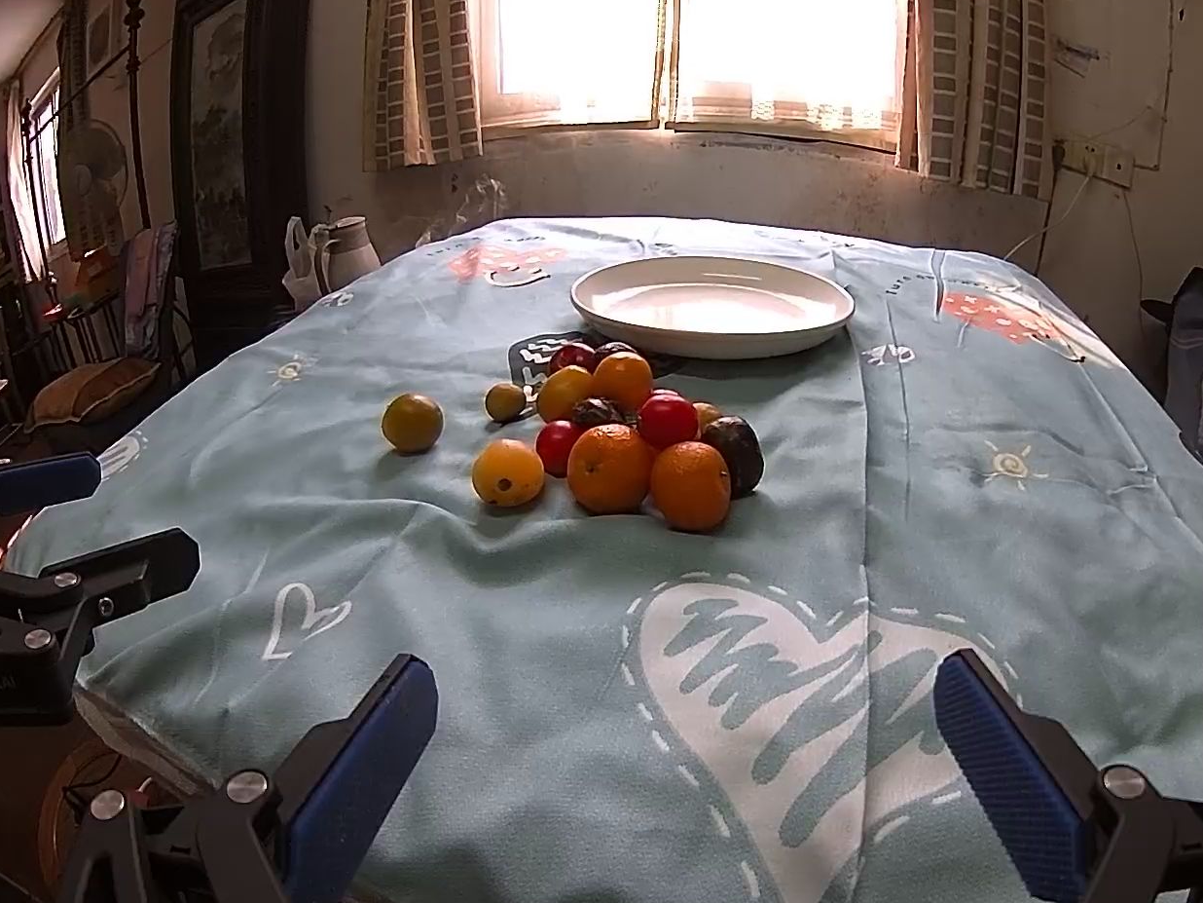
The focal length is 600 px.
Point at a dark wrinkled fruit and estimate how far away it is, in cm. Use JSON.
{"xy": [731, 433], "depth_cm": 30.8}
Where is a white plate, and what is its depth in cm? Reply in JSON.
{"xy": [682, 306], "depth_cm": 55.0}
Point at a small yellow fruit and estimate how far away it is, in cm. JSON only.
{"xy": [412, 420], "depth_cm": 34.6}
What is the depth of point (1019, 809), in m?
0.07
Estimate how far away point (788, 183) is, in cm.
121.6
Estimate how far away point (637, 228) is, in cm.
82.7
